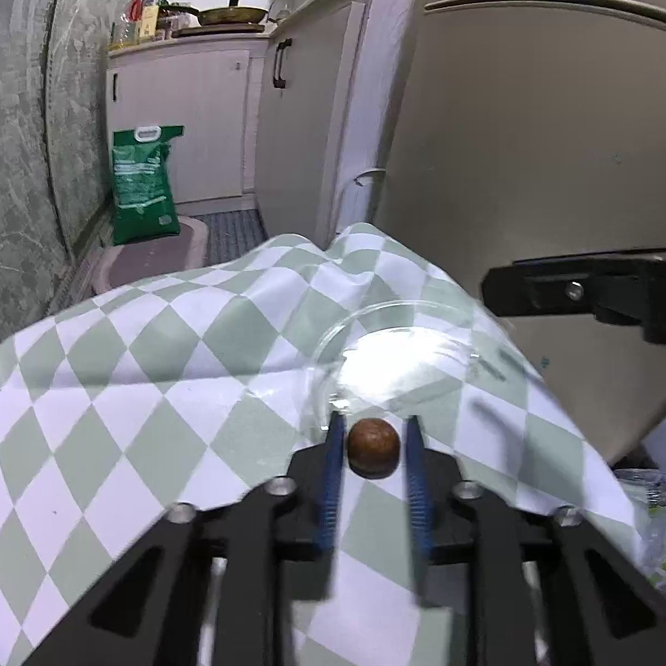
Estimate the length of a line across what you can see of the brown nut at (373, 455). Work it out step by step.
Physical size ≈ 2.2 cm
Endpoints: (373, 417), (373, 479)
Size in pixels = 479 − 417 = 62 px
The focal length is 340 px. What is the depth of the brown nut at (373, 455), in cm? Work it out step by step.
Depth = focal length × physical size ÷ size in pixels = 340 × 2.2 ÷ 62 = 12.1 cm
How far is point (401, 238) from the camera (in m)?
0.412
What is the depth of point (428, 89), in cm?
28.8
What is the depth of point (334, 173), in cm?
42.7
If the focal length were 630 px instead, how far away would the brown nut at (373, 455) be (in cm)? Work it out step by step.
Depth = focal length × physical size ÷ size in pixels = 630 × 2.2 ÷ 62 = 22.4 cm
